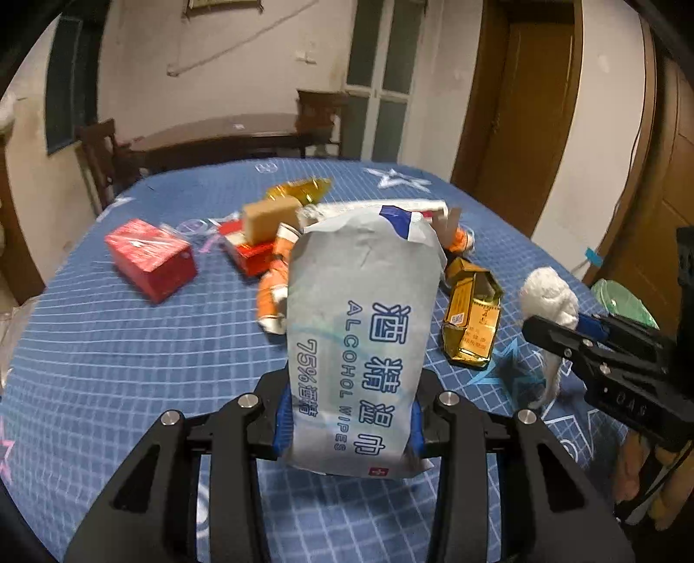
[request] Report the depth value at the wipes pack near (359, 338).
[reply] 0.072 m, roughly.
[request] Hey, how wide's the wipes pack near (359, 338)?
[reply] Around 0.041 m, I'd say.
